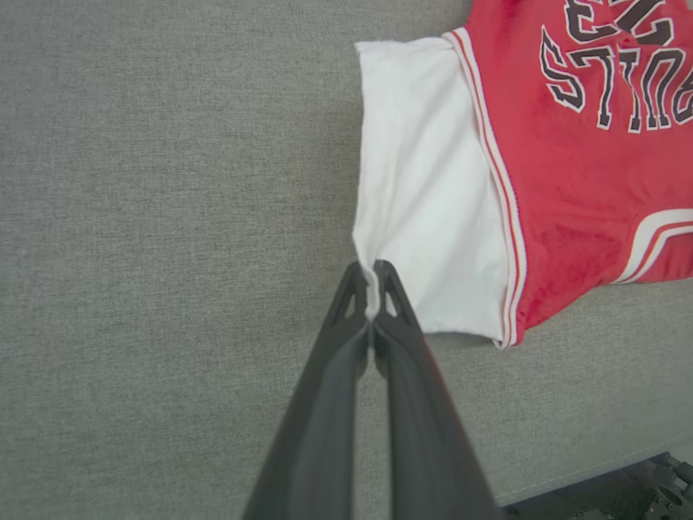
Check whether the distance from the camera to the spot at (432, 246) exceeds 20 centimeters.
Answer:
no
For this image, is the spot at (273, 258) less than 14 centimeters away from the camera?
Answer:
no
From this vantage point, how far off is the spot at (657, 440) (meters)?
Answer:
0.214 meters
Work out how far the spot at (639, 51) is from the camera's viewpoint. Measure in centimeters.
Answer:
22.9 centimeters
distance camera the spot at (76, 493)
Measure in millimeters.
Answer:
156 millimeters
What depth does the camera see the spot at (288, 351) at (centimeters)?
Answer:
17.6 centimeters
